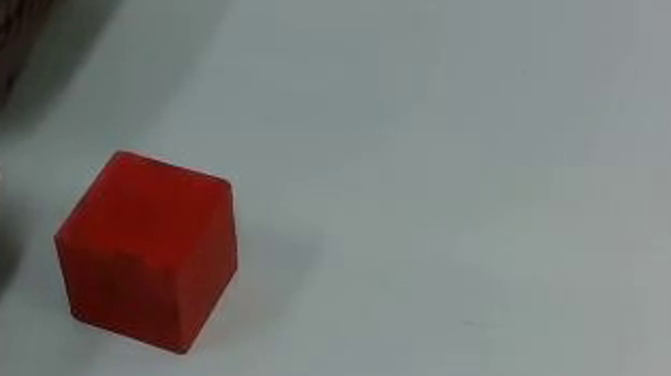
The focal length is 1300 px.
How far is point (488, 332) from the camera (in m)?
0.490
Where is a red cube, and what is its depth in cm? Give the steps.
Pixel: (148, 238)
Edge pixels: (120, 331), (173, 167)
Apparent size = sqrt((173 - 120)^2 + (331 - 167)^2) = 172 px
True size: about 6.5 cm
Depth = focal length * true size / apparent size = 1300 * 6.5 / 172 = 49.1 cm
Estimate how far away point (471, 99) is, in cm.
57.3
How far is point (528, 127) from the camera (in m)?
0.560
